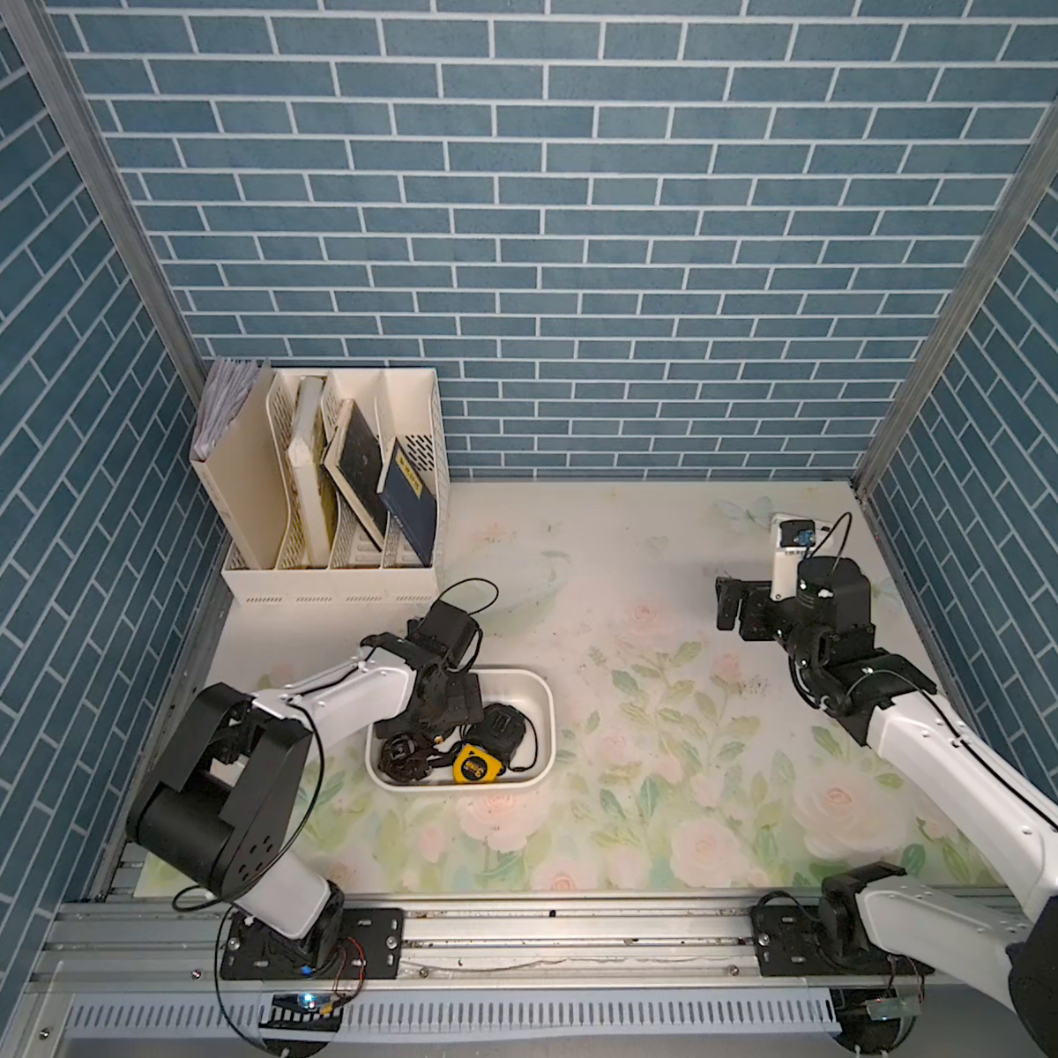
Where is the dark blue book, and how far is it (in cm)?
(409, 498), 108.1 cm
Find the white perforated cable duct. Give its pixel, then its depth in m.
(455, 1014), 0.715 m
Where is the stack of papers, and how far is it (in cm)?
(230, 383), 94.4 cm
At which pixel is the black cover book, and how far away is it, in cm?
(353, 463), 100.9 cm
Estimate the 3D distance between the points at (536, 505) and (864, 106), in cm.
74.0
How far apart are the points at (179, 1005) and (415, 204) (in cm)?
100.8
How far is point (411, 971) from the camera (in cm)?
73.5
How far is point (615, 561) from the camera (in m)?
1.12
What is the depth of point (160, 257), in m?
0.93
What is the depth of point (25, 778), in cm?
72.1
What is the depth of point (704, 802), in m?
0.86
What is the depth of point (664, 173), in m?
0.85
